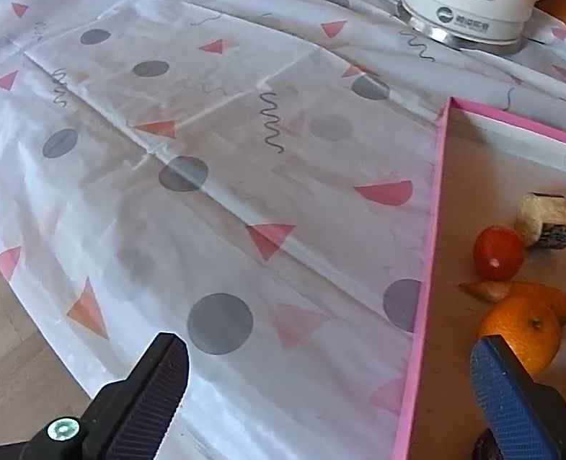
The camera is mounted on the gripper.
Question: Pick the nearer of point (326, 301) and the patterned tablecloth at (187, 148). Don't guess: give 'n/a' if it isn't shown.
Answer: point (326, 301)

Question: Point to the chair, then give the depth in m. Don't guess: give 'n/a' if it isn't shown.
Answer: n/a

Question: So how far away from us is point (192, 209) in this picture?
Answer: 0.246 m

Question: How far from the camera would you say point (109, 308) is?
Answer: 0.219 m

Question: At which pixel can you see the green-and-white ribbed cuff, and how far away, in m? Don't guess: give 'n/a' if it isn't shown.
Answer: n/a

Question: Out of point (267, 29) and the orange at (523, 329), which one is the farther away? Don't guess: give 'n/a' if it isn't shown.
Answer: point (267, 29)

